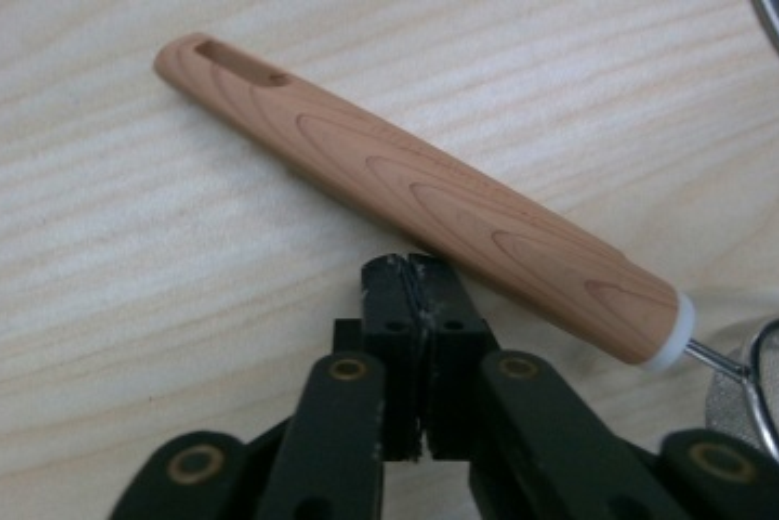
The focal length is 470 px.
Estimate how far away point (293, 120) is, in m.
0.106
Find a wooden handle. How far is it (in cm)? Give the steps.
Location: (416, 196)
Opposite edges: (169, 44), (683, 343)
Size in the image = √((683 - 169)² + (343 - 44)²) = 595 px
True size ≈ 13.6 cm
Depth = focal length × true size / size in the image = 470 × 13.6 / 595 = 10.7 cm
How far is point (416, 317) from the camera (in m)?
0.082
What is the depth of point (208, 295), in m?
0.119
